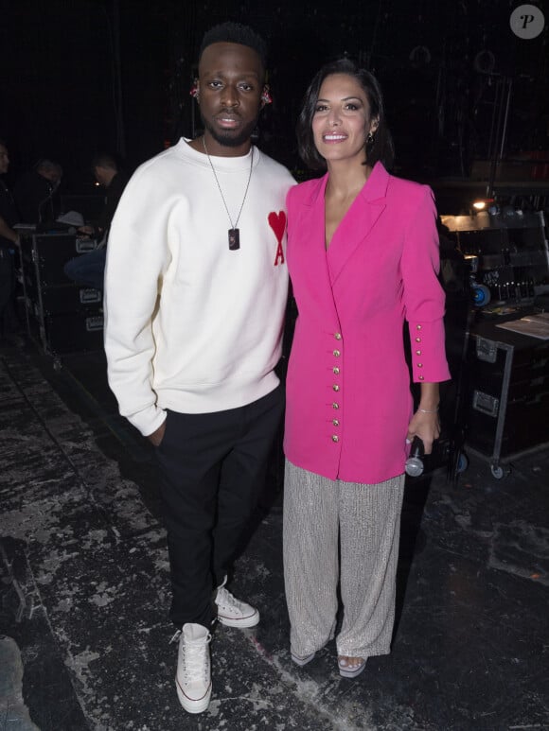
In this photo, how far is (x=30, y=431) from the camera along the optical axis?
12.9 feet

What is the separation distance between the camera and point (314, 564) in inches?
77.7

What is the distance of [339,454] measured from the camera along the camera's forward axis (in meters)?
1.82

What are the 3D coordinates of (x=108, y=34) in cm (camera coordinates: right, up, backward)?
(-236, 470, -809)

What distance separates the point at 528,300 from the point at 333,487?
114 inches

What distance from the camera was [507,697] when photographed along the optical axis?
6.51 feet

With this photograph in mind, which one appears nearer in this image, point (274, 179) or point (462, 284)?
point (274, 179)

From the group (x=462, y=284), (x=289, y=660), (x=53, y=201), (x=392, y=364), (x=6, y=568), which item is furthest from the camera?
(x=53, y=201)

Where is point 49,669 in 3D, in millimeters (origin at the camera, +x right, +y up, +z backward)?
(-818, -1106, -2076)

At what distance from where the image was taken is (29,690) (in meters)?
1.99

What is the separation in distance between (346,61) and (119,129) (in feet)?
25.4

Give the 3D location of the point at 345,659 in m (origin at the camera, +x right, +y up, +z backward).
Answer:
(0.26, -1.05, -2.04)

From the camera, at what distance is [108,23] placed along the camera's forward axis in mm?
8031

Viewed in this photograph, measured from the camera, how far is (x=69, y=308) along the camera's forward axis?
5.45 metres

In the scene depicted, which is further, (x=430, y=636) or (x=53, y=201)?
(x=53, y=201)

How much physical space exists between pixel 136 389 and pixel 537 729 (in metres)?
1.71

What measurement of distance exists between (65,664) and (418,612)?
4.60 ft

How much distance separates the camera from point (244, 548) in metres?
2.77

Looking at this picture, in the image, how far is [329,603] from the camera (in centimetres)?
206

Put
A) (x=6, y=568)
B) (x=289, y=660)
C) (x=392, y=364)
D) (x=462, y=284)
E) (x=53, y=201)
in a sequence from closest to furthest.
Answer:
(x=392, y=364), (x=289, y=660), (x=6, y=568), (x=462, y=284), (x=53, y=201)

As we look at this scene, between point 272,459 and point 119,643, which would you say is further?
point 272,459

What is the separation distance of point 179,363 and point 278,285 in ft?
1.34

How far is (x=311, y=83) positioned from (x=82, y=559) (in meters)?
2.24
